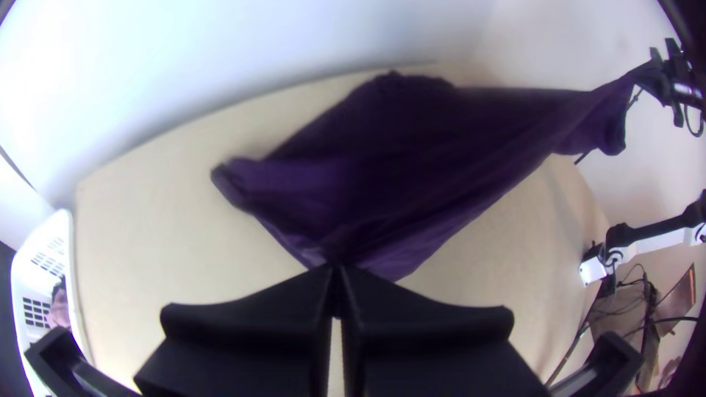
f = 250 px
I'm trying to figure out if the point at 162,233 or the point at 184,168 is closer to the camera. Which?
Of the point at 162,233 and the point at 184,168, the shallower in depth is the point at 162,233.

Between the point at 164,127 and the point at 127,216, which is nearer the lens?
Between the point at 127,216 and the point at 164,127, the one closer to the camera is the point at 127,216.

which is nearer, the point at 248,231 or the point at 285,76
Of the point at 248,231 and the point at 285,76, the one in front from the camera's view is the point at 248,231.

So how far away from us is the point at 396,33 in this picture? (Unit: centimeters)
The point at 396,33 has a depth from the camera of 66.3 cm.

Compute the norm of the vector from the point at 162,233 to the point at 248,231. (Unit: centimeters)
The direct distance between the point at 162,233 and the point at 248,231 works out to 14.3 cm.

